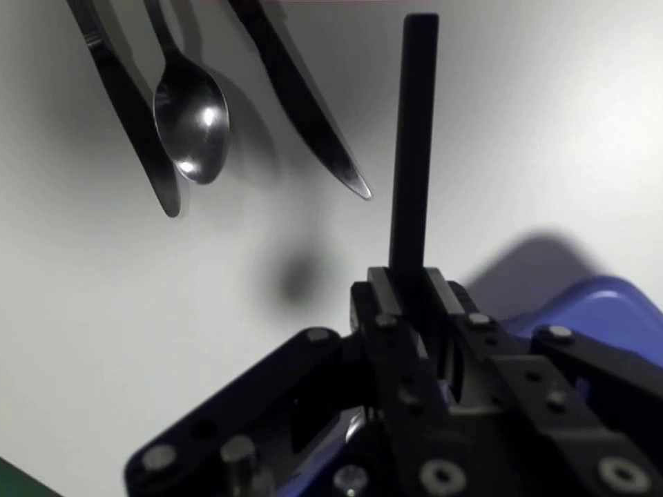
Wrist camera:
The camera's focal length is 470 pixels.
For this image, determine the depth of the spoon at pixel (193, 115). Approx. 9.3 inches
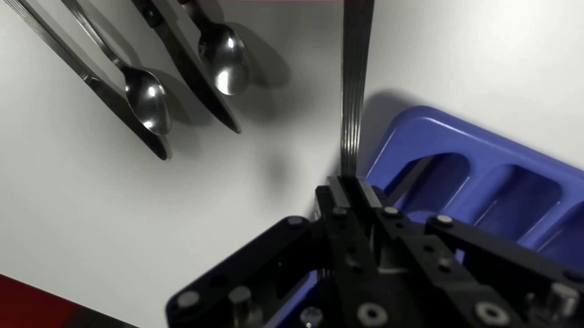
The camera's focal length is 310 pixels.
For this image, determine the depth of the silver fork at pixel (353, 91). Approx. 6.0 inches
